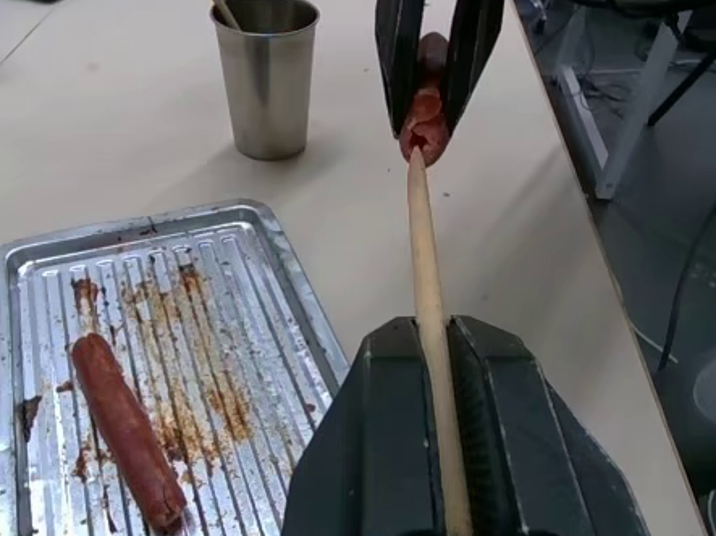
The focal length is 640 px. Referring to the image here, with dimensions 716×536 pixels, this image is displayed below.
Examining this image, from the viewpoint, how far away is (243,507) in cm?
23.8

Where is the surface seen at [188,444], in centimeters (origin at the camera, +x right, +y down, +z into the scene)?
(-6.8, 7.2, 25.8)

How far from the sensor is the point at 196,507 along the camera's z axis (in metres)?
0.238

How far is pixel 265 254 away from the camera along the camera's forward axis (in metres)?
0.348

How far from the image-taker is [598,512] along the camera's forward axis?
0.195ft

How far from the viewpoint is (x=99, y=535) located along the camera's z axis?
0.228 m

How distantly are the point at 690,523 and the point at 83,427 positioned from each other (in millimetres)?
249

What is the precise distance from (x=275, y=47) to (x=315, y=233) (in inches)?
4.39

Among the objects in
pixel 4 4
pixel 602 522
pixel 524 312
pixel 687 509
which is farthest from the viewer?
pixel 4 4

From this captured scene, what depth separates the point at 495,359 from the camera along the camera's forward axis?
7.7 cm

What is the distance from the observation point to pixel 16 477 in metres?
0.239

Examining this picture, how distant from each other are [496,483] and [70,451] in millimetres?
234

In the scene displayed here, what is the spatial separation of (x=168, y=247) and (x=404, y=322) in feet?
0.912

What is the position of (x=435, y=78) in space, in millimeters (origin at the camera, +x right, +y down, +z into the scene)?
(25, -60, 204)

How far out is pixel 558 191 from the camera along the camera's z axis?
1.360 feet

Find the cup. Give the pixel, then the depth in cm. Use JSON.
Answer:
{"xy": [269, 73], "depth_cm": 39.2}

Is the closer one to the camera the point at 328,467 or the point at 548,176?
the point at 328,467

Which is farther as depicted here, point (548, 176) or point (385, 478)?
point (548, 176)
